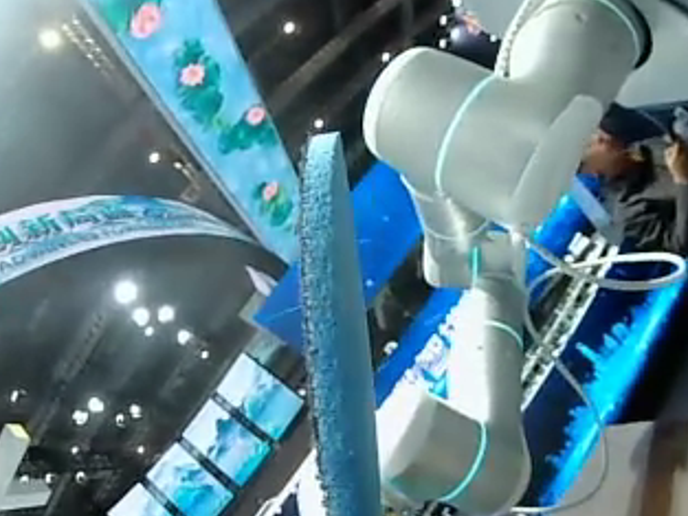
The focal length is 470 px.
The z-distance from the camera to the insole located at (330, 374) is 0.08 m.
From the lens, the spot at (618, 365) is about 1.99 m away.
The depth of the spot at (631, 337) is 2.04 m.
The actual distance between the spot at (396, 249) and the spot at (539, 389) is close to 1.03 m.
Depth-wise, of the spot at (168, 141) and the spot at (539, 389), the nearer is the spot at (539, 389).
Going straight from the spot at (161, 176) to the insole located at (330, 374) covers 5.06 m.
The distance of the spot at (631, 337) from the spot at (27, 429) is about 5.58 m.
